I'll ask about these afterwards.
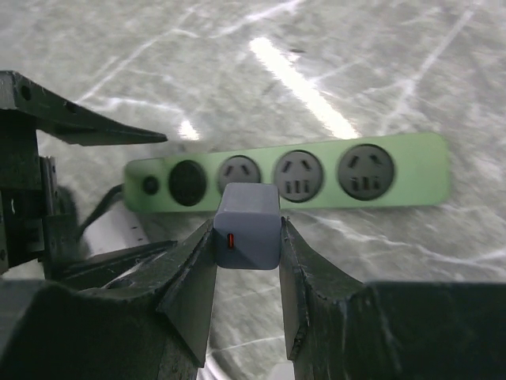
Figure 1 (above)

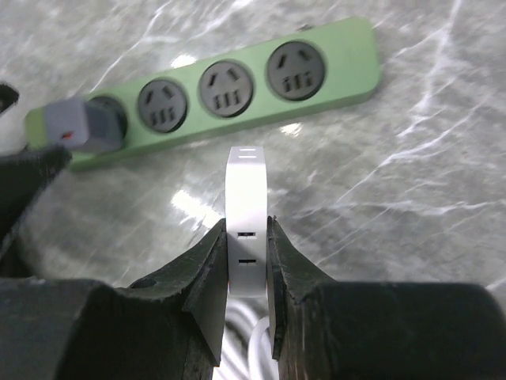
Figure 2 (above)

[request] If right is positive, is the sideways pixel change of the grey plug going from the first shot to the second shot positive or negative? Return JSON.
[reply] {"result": "negative"}
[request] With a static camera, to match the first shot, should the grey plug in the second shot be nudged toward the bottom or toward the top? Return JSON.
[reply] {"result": "toward the bottom"}
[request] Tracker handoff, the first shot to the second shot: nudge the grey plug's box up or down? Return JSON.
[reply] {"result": "up"}
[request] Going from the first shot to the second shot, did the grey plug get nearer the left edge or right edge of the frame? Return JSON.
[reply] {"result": "left edge"}
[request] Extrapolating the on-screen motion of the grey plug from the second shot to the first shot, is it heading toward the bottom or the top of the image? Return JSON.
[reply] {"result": "the bottom"}
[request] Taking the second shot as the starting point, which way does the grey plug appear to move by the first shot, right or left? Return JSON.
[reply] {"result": "right"}
